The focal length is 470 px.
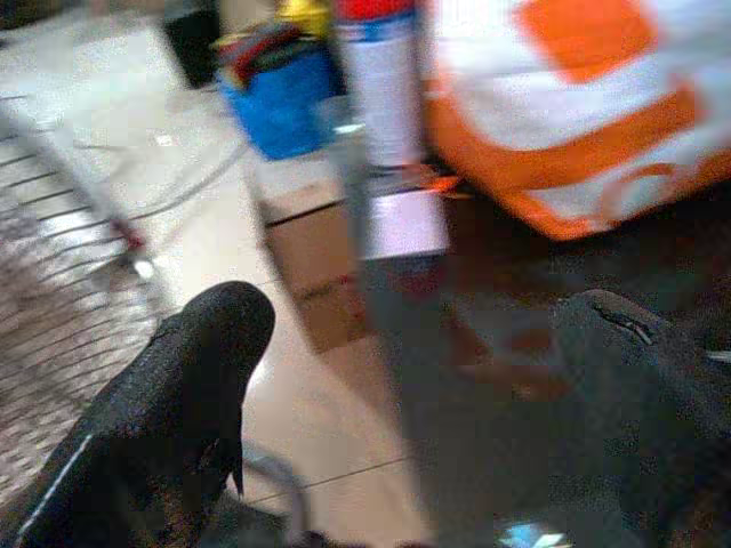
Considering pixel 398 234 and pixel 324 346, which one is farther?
pixel 324 346

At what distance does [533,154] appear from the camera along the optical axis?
31.4 centimetres

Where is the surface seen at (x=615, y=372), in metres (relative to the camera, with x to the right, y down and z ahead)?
(0.042, 0.017, 0.078)

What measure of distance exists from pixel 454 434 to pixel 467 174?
225mm

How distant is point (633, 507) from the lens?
0.234 ft

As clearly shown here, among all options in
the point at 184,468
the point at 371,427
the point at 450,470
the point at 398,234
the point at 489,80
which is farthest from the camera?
the point at 371,427

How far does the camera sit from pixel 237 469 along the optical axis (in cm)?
8.3

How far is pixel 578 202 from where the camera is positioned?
33.0 centimetres

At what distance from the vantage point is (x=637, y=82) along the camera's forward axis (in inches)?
10.30

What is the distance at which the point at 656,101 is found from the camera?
0.269 m

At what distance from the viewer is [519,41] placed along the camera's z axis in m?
0.264

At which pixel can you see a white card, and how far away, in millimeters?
(406, 223), 384 millimeters

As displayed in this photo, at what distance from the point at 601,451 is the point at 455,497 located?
0.181 metres

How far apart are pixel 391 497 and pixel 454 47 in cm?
75.0

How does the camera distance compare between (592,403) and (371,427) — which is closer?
(592,403)

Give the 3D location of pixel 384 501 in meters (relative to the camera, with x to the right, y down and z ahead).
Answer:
(0.022, 0.406, 0.812)

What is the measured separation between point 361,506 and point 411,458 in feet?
2.099

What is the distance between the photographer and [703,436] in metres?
0.061
